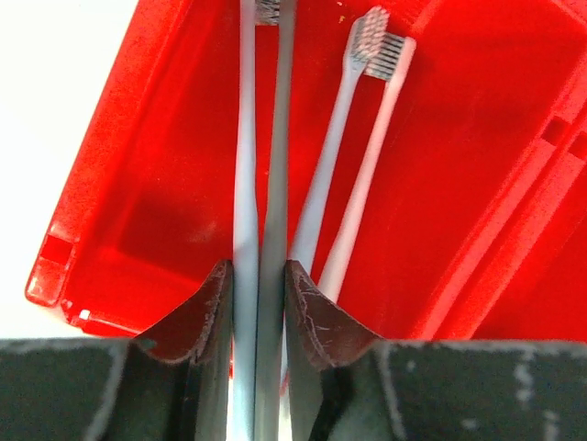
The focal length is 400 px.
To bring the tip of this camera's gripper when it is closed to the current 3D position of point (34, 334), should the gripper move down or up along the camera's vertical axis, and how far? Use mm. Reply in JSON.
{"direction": "down", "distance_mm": 37}

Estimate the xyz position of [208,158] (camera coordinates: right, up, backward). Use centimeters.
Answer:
(-3.8, 2.7, -17.3)

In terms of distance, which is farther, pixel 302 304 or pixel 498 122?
pixel 498 122

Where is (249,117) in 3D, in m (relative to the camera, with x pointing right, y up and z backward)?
(-0.018, 0.042, -0.162)

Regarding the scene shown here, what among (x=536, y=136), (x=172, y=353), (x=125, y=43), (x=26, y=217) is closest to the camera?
(x=172, y=353)

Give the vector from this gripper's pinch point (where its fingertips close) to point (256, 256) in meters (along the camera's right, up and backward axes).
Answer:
(-0.002, 0.006, 0.005)

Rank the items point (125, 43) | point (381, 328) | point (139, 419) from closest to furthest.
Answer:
point (139, 419) → point (125, 43) → point (381, 328)

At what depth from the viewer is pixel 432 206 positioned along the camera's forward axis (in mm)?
145

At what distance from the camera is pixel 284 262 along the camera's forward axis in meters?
0.138

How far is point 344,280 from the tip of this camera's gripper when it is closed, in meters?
0.043

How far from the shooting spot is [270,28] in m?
0.162

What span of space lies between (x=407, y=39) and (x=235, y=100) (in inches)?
3.01

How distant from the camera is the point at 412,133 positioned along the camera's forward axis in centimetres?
17.3

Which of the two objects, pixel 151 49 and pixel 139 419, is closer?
pixel 139 419

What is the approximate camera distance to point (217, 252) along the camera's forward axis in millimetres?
187

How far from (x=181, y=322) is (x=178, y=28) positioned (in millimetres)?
69

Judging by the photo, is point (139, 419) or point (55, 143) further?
point (55, 143)

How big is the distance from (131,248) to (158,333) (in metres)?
0.108

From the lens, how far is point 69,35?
15.1 centimetres

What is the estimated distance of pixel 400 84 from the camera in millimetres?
170

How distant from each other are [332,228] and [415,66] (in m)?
0.079

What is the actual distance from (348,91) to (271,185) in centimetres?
5.1

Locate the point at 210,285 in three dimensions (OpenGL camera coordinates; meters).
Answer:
(-0.024, -0.019, -0.112)

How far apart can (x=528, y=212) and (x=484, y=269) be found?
2.1 centimetres

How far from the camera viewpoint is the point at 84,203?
0.097m

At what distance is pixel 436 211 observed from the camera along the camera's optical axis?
0.466 feet

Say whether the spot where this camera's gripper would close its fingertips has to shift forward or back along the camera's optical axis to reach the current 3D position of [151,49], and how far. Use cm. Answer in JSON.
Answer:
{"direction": "back", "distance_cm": 5.8}
